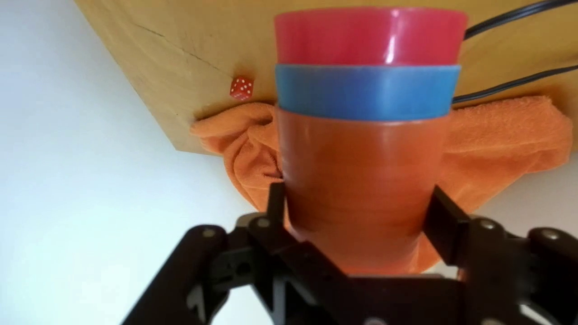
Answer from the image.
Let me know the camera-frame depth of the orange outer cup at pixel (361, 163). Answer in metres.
0.115 metres

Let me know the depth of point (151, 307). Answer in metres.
0.081 metres

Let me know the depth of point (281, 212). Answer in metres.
0.129 metres

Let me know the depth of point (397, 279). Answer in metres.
0.094 metres

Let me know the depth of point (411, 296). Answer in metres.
0.088 metres

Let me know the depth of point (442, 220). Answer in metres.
0.139 metres

